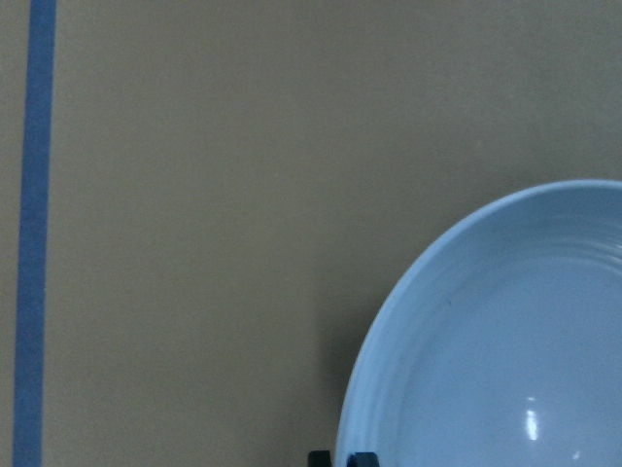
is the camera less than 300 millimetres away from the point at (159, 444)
yes
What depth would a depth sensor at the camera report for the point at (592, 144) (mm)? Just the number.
197
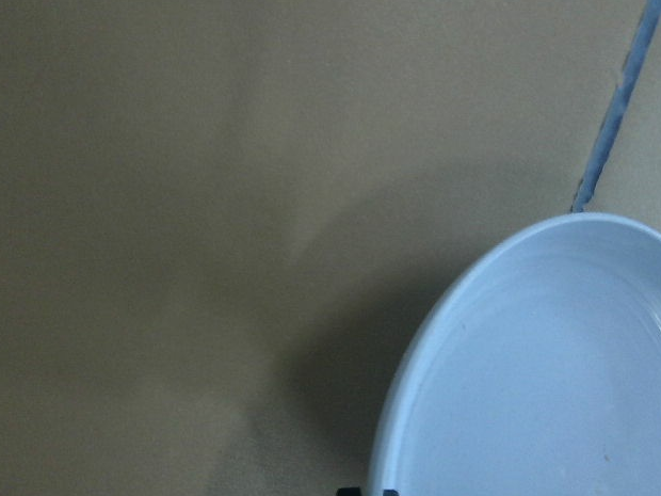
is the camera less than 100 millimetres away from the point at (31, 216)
no
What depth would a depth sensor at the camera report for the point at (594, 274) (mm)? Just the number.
205
